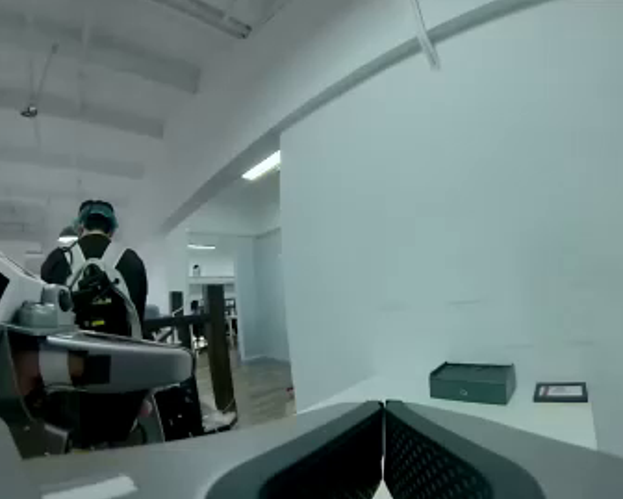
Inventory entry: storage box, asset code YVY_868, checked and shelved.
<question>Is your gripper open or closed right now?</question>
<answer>My gripper looks closed, with the tips of its two fingers touching.</answer>
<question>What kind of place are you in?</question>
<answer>I'm indoors, in a workspace with white walls and exposed beams overhead.</answer>
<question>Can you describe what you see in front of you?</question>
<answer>I see a white-walled indoor space, with my dark gripper fingers at the bottom of the view. On the right, a dark green-grey box and a small flat dark item with a pale centre sit on a white surface. On the left, a person with a white and black pack on their back faces away from me, behind a silver-grey piece of equipment.</answer>
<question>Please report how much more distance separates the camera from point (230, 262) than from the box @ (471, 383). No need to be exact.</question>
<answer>466 centimetres</answer>
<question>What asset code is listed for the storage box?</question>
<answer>YVY_868</answer>
